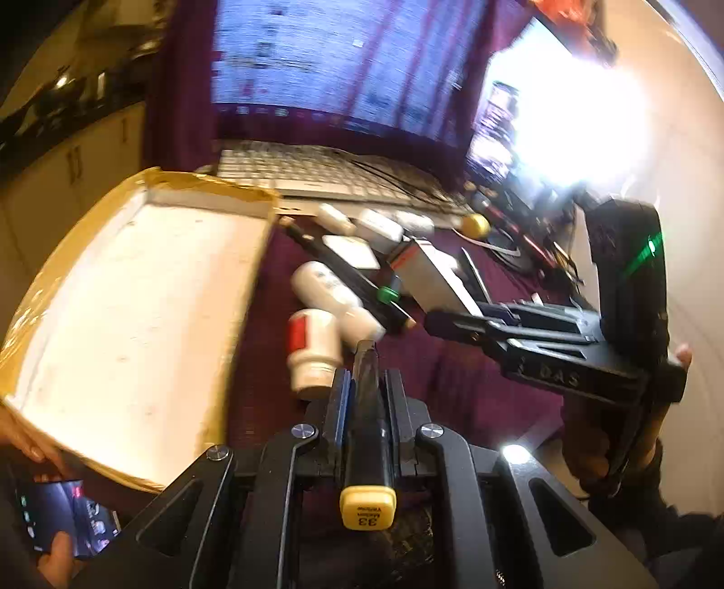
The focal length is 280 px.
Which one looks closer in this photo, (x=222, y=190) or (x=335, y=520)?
(x=335, y=520)

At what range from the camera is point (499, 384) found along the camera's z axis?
0.233 m

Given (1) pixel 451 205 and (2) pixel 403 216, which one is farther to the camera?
(1) pixel 451 205

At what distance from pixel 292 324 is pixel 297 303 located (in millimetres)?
48

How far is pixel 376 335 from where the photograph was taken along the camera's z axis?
0.201 meters

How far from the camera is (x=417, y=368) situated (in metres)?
0.221

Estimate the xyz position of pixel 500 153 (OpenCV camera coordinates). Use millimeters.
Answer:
(206, -229, 335)

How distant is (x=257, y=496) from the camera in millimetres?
50

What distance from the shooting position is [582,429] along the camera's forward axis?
0.128 metres

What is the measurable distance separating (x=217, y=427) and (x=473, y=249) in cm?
40.4

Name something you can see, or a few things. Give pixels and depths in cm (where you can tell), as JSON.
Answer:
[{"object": "phone", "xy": [68, 517]}, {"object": "carton", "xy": [430, 272], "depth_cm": 17.2}, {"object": "green ring", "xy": [387, 295]}, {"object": "black marker", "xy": [368, 407], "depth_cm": 9.3}]

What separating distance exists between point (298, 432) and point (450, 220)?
44.3 centimetres

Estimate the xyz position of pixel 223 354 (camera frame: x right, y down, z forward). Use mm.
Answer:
(-97, 33, 173)

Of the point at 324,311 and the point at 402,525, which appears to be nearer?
the point at 402,525

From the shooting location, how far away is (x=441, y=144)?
1.343ft

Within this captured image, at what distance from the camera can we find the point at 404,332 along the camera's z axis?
24.4 cm

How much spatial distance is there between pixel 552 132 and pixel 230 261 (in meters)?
0.443

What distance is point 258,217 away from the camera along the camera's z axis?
11.37 inches
